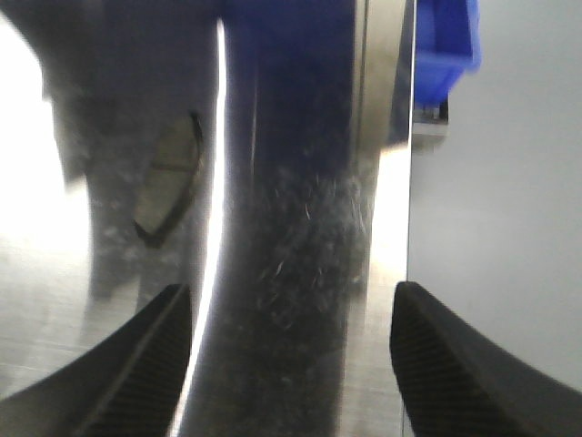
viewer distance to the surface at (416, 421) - 0.103 m
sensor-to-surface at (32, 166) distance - 0.366 m
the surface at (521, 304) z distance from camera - 1.008 m
